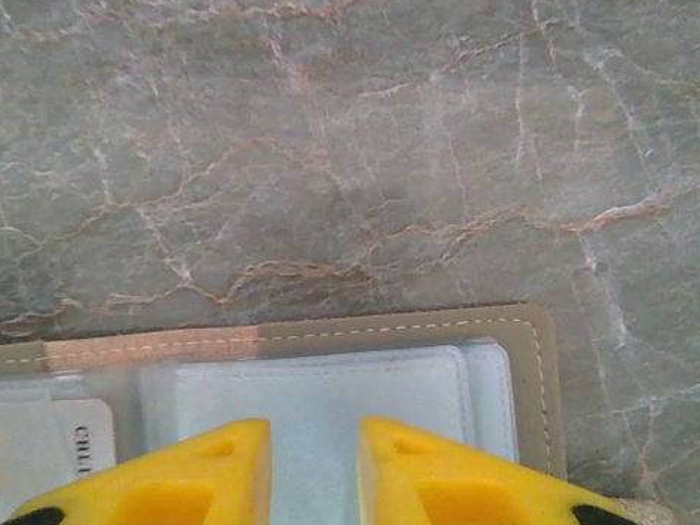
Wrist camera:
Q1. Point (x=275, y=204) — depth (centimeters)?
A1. Depth: 11.9 centimeters.

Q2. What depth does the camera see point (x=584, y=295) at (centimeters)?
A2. The camera is 12.1 centimeters from point (x=584, y=295).

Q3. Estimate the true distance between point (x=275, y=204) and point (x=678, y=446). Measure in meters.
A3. 0.095 meters or so.

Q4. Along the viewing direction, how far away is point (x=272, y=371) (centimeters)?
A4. Its depth is about 11.8 centimeters.

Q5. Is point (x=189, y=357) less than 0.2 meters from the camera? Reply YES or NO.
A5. YES.

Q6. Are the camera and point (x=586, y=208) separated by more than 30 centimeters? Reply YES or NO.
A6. NO.

